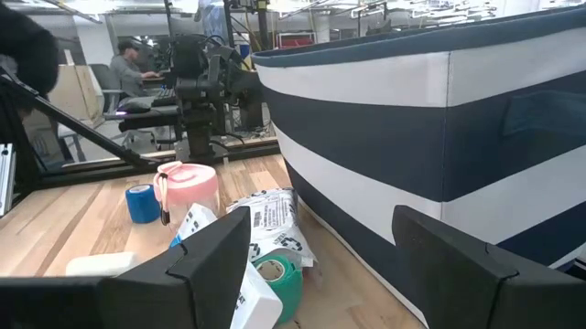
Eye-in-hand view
Operator: Distance between the spot at (304, 188) and the spot at (146, 126) please
I need it in centimeters.
Robot: around 94.3 cm
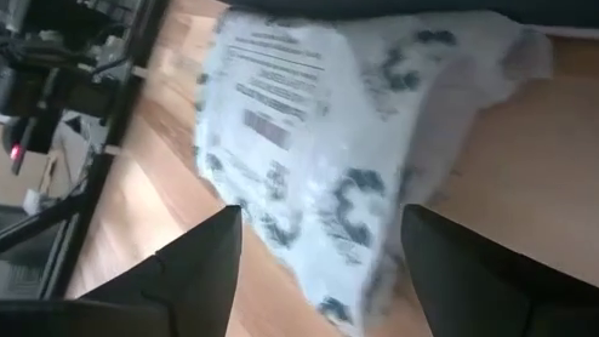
Operator: Distance between the spot at (317, 123) and the spot at (501, 175) please
I need it in centimeters.
Robot: around 6.9 cm
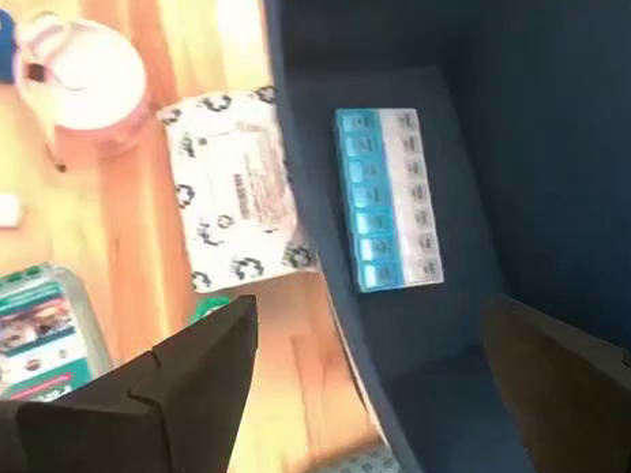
Operator: Distance between the spot at (269, 316) and the spot at (225, 274) please
I need it in centimeters.
Robot: around 7.6 cm
